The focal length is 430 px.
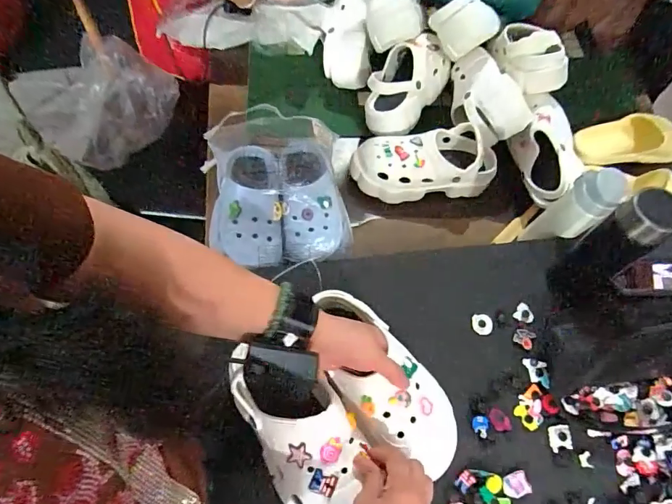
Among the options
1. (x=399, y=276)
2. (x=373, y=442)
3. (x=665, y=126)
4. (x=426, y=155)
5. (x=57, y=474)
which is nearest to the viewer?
(x=57, y=474)

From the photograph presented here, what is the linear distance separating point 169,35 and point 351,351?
86.2 cm

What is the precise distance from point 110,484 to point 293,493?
0.264 metres

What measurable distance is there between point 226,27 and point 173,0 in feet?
0.421

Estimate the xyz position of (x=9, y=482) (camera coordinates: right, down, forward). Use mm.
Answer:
(-143, 101, 190)

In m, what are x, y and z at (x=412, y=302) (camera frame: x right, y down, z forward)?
(0.114, 0.076, 0.644)

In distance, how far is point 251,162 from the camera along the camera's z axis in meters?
0.738

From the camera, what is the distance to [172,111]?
1.149 meters

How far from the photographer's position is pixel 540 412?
1.845 feet

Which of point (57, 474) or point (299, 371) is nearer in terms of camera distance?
point (57, 474)

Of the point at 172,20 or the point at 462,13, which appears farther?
the point at 172,20

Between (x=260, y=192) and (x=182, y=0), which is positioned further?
(x=182, y=0)

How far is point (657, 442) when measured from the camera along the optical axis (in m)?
0.540

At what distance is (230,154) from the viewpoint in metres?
0.774

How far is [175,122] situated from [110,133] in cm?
17.6

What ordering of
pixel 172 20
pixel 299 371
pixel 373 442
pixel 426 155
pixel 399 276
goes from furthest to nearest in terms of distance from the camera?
1. pixel 172 20
2. pixel 426 155
3. pixel 399 276
4. pixel 373 442
5. pixel 299 371

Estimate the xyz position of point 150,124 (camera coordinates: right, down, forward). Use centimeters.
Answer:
(-48.3, -33.2, 115.6)

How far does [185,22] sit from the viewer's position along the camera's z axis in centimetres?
94.8

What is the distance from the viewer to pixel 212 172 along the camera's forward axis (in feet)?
2.651

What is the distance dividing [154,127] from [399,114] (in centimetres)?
67.3

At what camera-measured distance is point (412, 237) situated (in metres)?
0.847

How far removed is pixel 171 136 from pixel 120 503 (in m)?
1.055

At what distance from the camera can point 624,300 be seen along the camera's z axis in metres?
0.591
